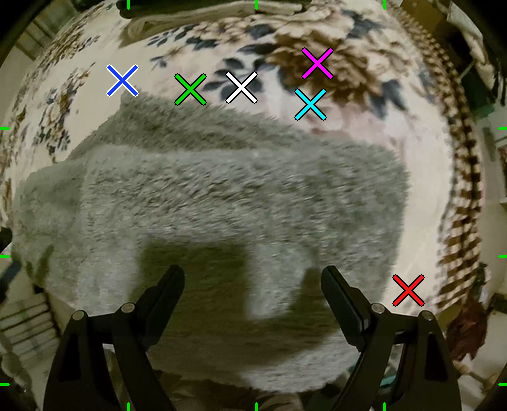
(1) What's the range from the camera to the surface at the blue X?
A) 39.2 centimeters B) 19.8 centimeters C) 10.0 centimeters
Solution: B
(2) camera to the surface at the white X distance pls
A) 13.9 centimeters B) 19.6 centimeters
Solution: B
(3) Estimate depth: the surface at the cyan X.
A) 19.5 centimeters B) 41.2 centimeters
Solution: A
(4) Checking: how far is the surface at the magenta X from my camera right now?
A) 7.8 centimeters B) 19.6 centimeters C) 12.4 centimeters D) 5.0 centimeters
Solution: B
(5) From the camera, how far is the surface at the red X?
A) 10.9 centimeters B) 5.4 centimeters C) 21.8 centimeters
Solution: C
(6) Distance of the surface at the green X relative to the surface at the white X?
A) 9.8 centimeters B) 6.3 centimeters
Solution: B
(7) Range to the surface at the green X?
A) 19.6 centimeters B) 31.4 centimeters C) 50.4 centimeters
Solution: A
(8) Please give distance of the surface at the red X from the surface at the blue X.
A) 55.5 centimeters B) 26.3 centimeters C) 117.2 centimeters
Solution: A
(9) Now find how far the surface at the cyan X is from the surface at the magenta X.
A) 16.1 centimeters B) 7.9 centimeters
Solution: B
